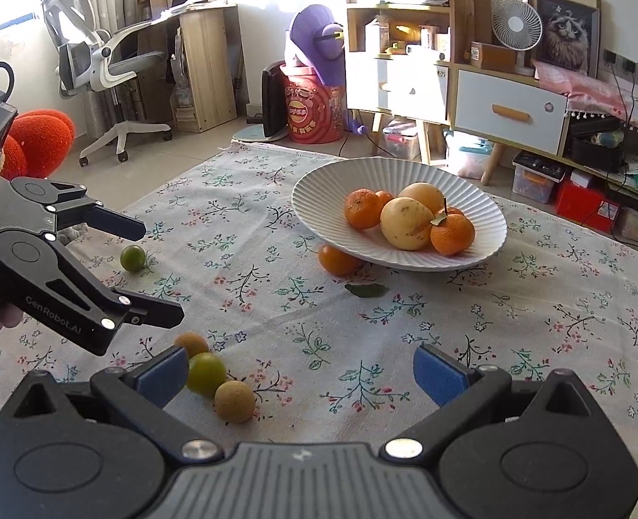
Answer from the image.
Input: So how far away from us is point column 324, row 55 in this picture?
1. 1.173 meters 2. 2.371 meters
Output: 1.
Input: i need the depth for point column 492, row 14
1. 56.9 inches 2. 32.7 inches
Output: 2.
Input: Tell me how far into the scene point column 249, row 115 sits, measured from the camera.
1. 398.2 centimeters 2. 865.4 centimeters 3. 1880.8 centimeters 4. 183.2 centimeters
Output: 4.
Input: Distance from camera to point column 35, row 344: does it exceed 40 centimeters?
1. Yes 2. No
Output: 2.
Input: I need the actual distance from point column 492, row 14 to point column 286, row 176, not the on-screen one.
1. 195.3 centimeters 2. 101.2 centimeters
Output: 2.
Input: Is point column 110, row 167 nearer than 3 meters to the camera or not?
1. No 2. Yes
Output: 2.
